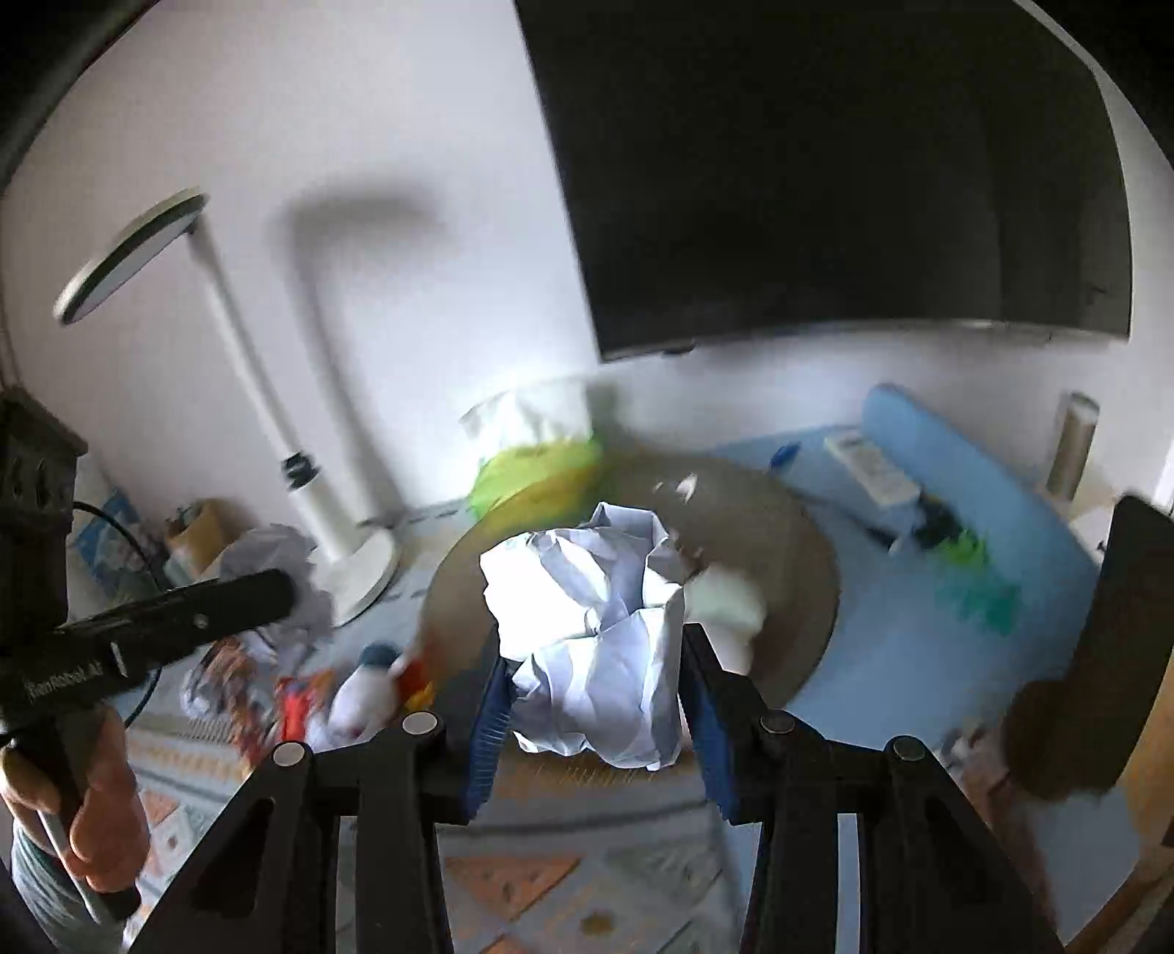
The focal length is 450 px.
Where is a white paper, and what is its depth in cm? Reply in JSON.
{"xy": [588, 604], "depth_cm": 9.4}
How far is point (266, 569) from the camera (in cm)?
12.7
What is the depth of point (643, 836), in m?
0.206
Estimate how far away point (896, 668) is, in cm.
24.5
